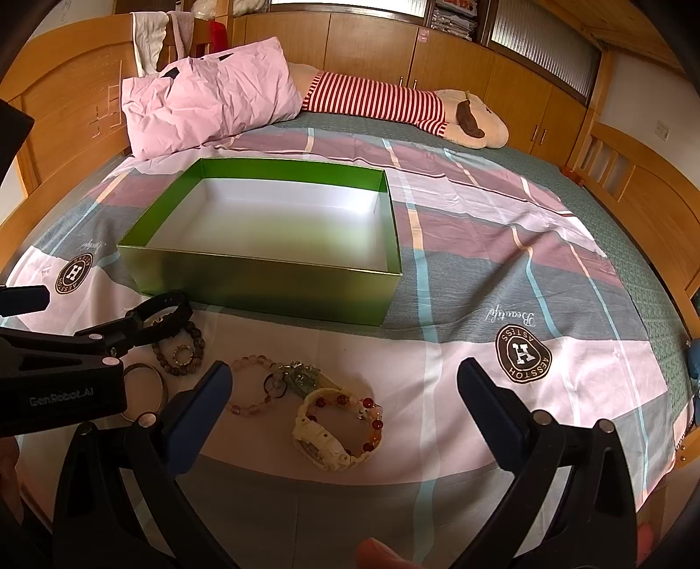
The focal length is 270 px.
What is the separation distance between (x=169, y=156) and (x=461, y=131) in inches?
35.82

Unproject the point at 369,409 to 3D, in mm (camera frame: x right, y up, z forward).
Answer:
(18, -89, 180)

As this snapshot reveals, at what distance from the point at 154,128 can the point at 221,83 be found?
22.3 cm

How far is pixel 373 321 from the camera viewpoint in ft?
0.83

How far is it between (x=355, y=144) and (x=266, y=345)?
1.839 ft

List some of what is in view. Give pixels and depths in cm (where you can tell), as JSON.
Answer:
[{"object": "pink bead bracelet", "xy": [249, 385]}, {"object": "multicoloured bead bracelet", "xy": [372, 420]}, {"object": "patterned sheet", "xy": [504, 271], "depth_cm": 32.9}, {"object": "cream watch", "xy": [329, 437], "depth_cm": 15.1}, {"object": "green charm", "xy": [301, 377], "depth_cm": 20.5}]

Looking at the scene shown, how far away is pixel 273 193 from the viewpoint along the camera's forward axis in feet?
1.21

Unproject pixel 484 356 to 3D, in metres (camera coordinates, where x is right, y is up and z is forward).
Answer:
(0.143, -0.074, 0.245)

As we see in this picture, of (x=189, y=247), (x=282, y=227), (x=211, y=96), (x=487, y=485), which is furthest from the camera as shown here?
(x=211, y=96)

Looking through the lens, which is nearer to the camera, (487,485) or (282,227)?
(487,485)

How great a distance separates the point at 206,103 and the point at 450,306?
694 mm

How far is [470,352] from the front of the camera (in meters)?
0.25

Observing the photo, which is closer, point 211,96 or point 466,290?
point 466,290

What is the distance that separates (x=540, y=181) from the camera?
753 mm

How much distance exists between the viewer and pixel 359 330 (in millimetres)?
250

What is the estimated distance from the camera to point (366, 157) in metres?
0.55

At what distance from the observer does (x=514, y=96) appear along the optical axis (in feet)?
2.89

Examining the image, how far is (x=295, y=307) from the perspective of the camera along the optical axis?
0.24m
